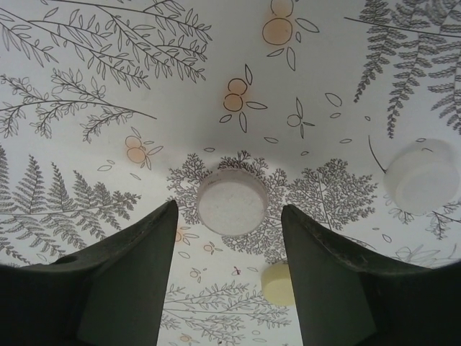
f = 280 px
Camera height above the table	13.7 cm
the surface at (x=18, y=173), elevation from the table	0.0 cm
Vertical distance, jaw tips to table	1.7 cm
